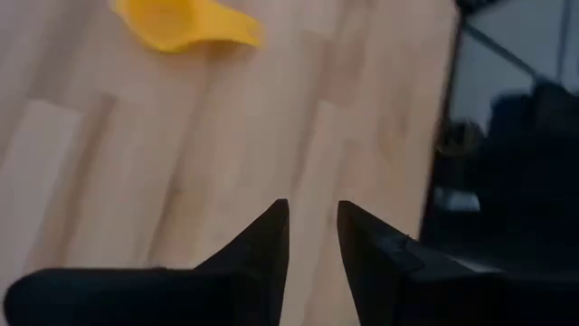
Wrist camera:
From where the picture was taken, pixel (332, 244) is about 14.3 in away.
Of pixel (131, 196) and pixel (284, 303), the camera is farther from pixel (284, 303).
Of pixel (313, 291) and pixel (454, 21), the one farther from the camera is pixel (454, 21).
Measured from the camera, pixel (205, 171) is 12.2 in away.
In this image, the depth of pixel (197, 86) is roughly 12.3 in.
